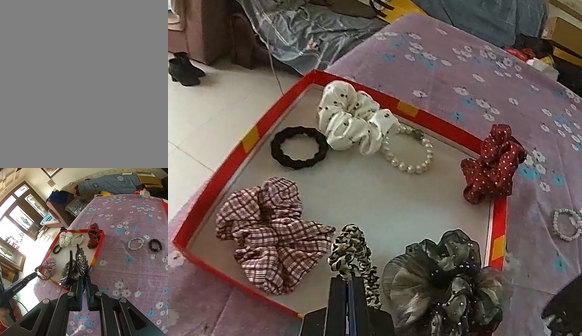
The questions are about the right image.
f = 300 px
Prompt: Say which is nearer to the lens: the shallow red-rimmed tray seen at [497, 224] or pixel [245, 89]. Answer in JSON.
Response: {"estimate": "shallow red-rimmed tray seen at [497, 224]"}

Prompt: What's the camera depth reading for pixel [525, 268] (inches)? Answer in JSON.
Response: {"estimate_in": 11.3}

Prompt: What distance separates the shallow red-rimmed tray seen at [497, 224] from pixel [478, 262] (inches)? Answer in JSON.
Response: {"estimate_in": 3.2}

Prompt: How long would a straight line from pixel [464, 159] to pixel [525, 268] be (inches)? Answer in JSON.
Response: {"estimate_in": 5.8}

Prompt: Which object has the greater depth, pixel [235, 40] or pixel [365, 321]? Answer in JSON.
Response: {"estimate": "pixel [235, 40]"}

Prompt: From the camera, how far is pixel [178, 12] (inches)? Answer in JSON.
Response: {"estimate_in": 51.2}

